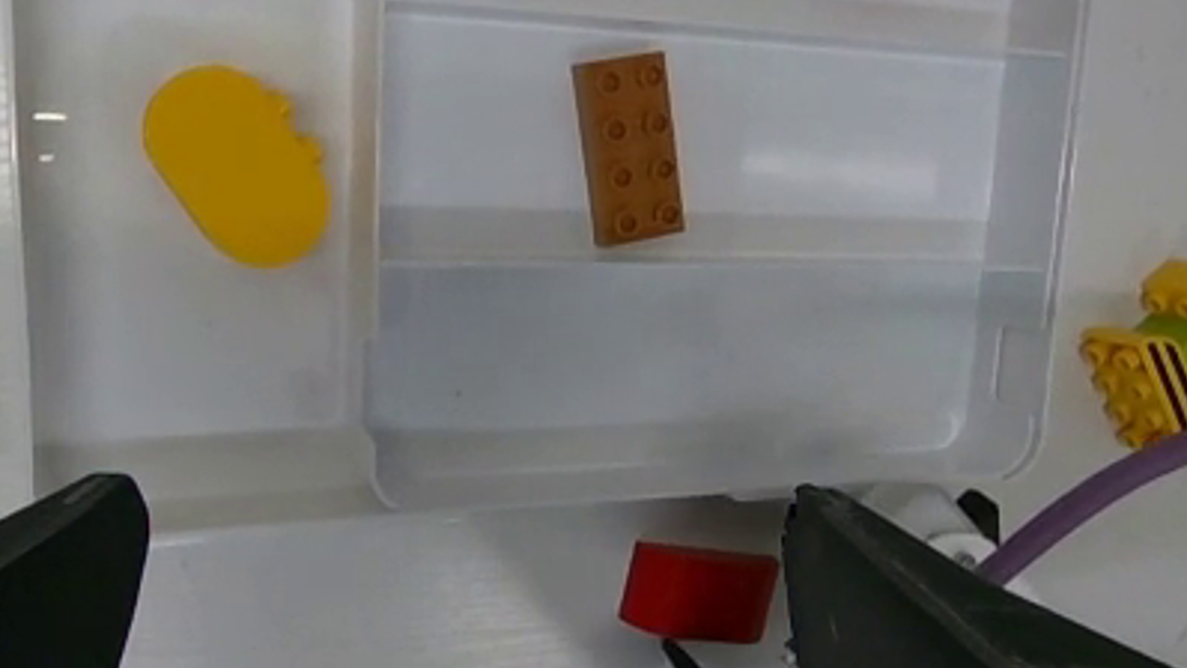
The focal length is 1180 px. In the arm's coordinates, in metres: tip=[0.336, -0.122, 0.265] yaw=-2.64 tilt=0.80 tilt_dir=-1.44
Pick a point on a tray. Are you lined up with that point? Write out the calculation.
Tray: pixel (1060, 96)
Where the gripper would land if lowered straight down: (218, 316)
Error right in the picture ~ 0.305 m
Error up in the picture ~ 0.077 m
Picture right, in the arm's axes = (cos(yaw), sin(yaw)) = (cos(-2.64), sin(-2.64)) = (-0.877, -0.481)
Picture up, in the arm's axes = (-sin(yaw), cos(yaw)) = (0.481, -0.877)
Move = error right * picture right + error up * picture up = 0.305 * (-0.877, -0.481) + 0.077 * (0.481, -0.877) = (-0.230, -0.214) m
Goal = tip + move = (0.336, -0.122) + (-0.230, -0.214) = (0.106, -0.336) m
Distance to move = sqrt((-0.230)**2 + (-0.214)**2) = 0.314 m
Lined up (within 0.02 m)? 0.314 >= 0.02, so no
